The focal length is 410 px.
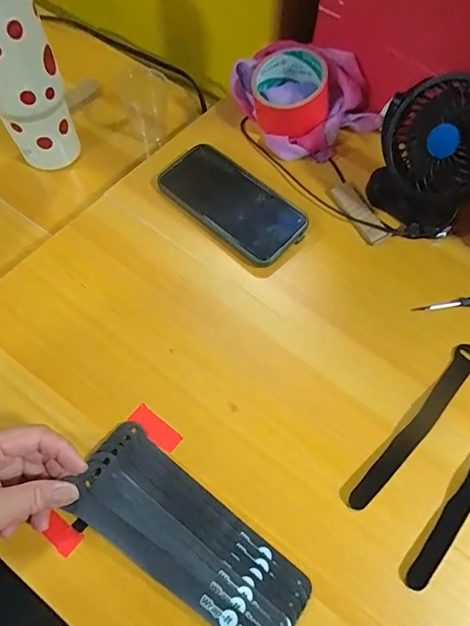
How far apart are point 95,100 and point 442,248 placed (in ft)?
1.688

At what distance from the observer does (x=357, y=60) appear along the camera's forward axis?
51.8 centimetres

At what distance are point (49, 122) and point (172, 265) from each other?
0.228 metres

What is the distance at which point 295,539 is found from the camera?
30.8cm

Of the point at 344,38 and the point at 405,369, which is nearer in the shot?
the point at 405,369

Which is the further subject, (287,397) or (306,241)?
(306,241)

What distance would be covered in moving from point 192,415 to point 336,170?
0.337 metres

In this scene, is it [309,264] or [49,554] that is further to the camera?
[309,264]

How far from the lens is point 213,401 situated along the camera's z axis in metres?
0.362

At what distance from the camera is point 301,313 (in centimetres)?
41.1

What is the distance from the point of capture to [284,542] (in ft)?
1.005

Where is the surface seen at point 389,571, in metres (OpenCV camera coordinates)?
(0.120, 0.201, 0.296)

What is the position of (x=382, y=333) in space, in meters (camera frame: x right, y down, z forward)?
(0.149, 0.021, 0.399)

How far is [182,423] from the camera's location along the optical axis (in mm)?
353

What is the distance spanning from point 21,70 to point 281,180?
284 mm

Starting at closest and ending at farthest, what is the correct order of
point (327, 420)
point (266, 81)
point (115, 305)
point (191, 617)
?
1. point (191, 617)
2. point (327, 420)
3. point (115, 305)
4. point (266, 81)

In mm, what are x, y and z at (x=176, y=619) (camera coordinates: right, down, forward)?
(-42, 223, 283)

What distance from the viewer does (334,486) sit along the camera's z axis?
0.326 meters

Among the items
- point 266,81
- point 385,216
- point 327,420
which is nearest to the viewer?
point 327,420

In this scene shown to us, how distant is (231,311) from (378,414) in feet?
0.564

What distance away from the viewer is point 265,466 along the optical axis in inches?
13.15

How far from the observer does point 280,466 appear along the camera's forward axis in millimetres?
334

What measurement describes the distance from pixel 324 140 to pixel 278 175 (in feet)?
0.223
